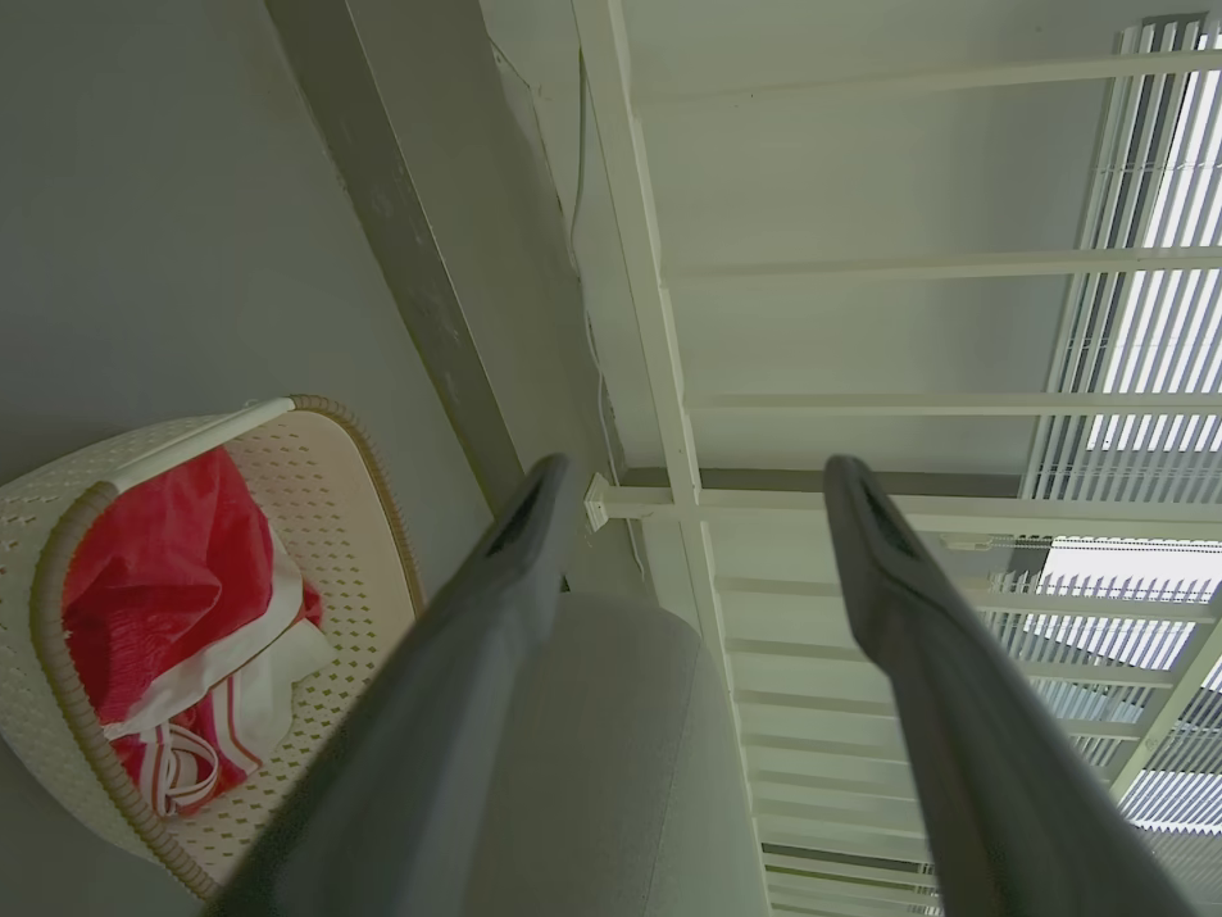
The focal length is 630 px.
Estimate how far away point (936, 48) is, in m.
0.754
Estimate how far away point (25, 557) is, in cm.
25.5
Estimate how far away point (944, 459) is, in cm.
115.1
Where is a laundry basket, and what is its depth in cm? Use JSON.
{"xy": [294, 437], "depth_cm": 42.9}
